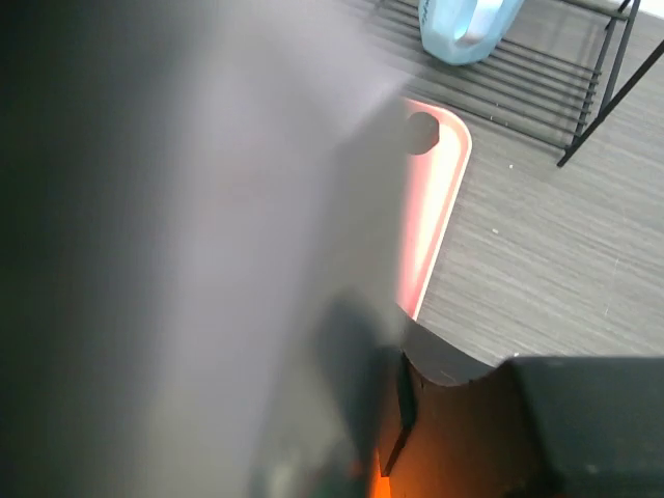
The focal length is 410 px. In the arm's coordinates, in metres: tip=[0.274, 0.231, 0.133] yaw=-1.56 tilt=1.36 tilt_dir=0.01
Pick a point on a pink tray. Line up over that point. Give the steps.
Pink tray: at (437, 170)
Going straight down, the gripper lands at: (325, 364)
Error right in the image: about 0.085 m
Error up in the image: about 0.148 m
Image right, in the arm's axes = (cos(yaw), sin(yaw)) = (cos(-1.56), sin(-1.56)) = (0.011, -1.000)
Image up, in the arm's axes = (-sin(yaw), cos(yaw)) = (1.000, 0.011)
Move = error right * image right + error up * image up = 0.085 * (0.011, -1.000) + 0.148 * (1.000, 0.011) = (0.149, -0.083) m
Goal = tip + move = (0.274, 0.231) + (0.149, -0.083) = (0.423, 0.148) m
Distance to move = sqrt(0.149^2 + (-0.083)^2) = 0.171 m
Lined up before moving (within 0.02 m)? 0.171 >= 0.02, so no
